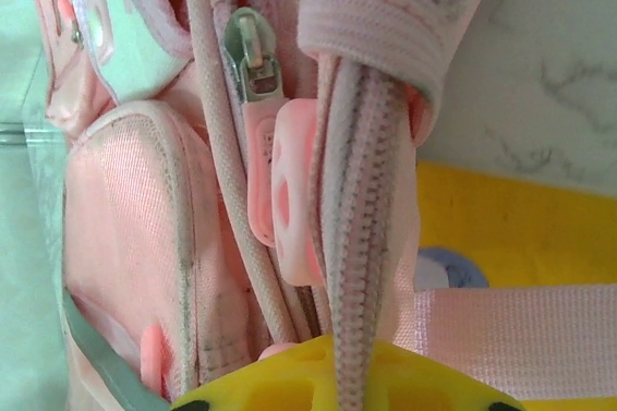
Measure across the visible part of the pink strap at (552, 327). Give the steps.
True span ≈ 3.1 cm
Opposite edges: (552, 287), (552, 398)
Span in pixels = 398 - 287 = 111 px
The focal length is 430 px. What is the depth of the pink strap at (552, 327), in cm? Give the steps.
Distance = focal length × true span / span in pixels = 430 × 3.1 / 111 = 12.0 cm
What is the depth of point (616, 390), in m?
0.11
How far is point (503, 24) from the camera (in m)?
0.14
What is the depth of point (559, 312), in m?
0.12
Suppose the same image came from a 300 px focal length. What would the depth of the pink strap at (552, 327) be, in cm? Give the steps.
Distance = focal length × true span / span in pixels = 300 × 3.1 / 111 = 8.4 cm
